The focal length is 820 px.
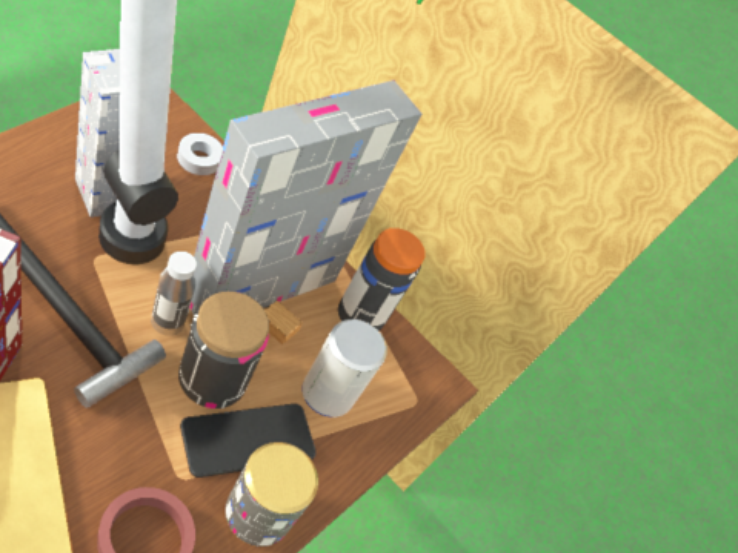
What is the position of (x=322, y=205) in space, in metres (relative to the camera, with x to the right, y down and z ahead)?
(-0.052, -0.078, 0.909)

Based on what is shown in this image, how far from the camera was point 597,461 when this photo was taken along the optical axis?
6.997ft

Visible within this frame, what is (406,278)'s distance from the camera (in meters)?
0.972

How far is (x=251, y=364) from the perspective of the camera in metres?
0.870

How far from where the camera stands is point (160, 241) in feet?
3.303

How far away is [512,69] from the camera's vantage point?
1.215 m

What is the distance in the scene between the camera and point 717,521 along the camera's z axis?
214.7cm

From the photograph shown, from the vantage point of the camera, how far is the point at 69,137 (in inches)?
43.30

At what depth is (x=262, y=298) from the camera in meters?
1.015

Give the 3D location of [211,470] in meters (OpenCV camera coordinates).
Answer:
(-0.172, 0.213, 0.879)

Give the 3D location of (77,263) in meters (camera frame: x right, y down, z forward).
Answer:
(-0.361, -0.017, 0.986)

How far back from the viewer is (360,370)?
890 millimetres
